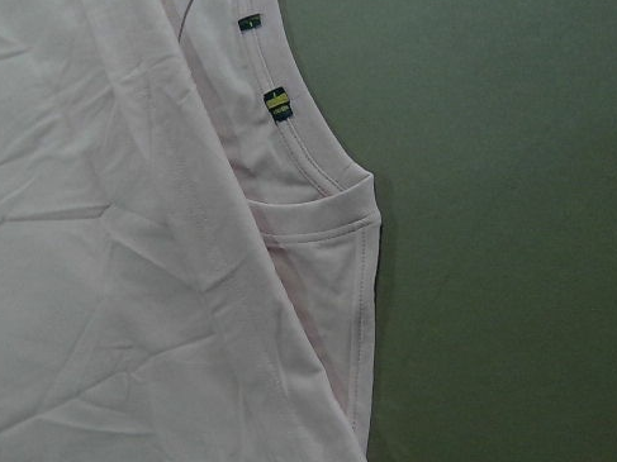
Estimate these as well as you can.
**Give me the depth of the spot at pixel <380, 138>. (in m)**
About 0.29 m.

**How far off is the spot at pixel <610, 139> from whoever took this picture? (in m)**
About 0.26 m.

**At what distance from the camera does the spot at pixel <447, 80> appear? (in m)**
About 0.28 m.

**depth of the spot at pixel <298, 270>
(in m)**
About 0.30 m.

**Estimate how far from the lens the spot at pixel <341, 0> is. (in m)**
About 0.30 m.

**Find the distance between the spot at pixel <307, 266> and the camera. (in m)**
About 0.30 m.

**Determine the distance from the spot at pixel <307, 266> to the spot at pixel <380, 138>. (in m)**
About 0.07 m.

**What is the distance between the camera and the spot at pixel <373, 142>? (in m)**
About 0.29 m.

